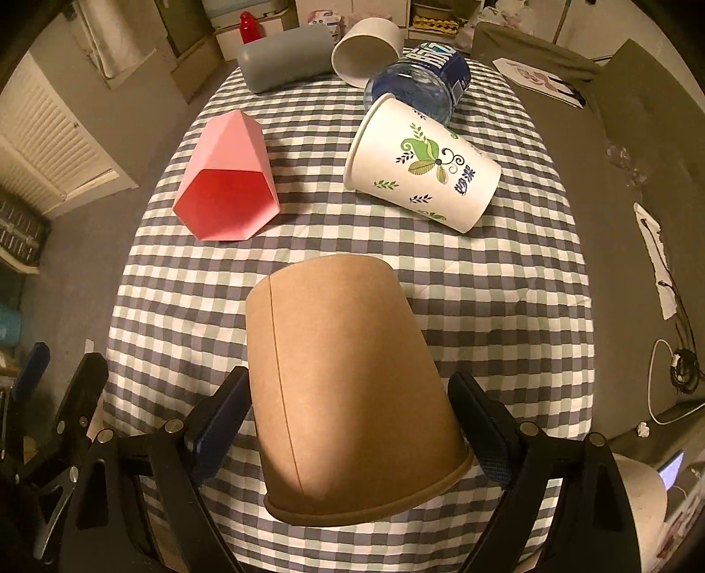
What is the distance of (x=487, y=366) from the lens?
0.146 metres

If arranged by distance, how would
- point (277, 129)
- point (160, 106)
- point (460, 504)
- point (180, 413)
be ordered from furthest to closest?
point (160, 106)
point (277, 129)
point (180, 413)
point (460, 504)

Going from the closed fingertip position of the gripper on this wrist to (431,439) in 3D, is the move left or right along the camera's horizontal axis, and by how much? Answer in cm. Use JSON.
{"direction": "right", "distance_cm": 2.4}

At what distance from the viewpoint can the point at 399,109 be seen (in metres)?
0.124

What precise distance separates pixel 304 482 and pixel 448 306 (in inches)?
5.00

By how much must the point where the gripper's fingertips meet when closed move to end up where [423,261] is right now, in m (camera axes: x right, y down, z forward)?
(0.044, -0.058, 0.039)

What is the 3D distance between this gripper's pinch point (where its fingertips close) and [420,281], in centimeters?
7.0

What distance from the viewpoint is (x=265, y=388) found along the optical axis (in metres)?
0.085

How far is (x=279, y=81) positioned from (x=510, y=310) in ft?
1.038

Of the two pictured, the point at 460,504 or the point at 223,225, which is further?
the point at 223,225

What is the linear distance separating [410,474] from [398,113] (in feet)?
0.531

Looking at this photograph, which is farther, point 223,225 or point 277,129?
point 277,129

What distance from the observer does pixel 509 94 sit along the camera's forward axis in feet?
0.759

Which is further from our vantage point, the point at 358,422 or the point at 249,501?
the point at 249,501

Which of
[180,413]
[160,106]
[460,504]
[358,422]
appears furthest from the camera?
[160,106]

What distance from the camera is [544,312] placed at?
152 mm

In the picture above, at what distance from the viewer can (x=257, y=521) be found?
0.391 feet

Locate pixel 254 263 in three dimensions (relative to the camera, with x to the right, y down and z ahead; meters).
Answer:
(-0.066, -0.022, 0.173)

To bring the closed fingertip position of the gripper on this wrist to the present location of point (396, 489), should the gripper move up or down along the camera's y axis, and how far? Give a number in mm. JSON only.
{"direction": "down", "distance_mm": 18}

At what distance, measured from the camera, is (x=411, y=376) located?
0.279ft

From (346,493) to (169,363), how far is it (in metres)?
0.157

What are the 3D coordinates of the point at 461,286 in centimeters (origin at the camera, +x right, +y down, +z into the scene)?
(6.8, -0.6, 16.1)

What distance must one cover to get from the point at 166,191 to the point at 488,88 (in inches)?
15.10

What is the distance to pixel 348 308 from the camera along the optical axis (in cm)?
8.9

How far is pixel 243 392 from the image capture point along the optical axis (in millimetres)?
98

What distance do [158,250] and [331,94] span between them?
22.8 cm

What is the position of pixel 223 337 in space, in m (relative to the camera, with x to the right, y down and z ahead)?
(-0.083, 0.027, 0.159)
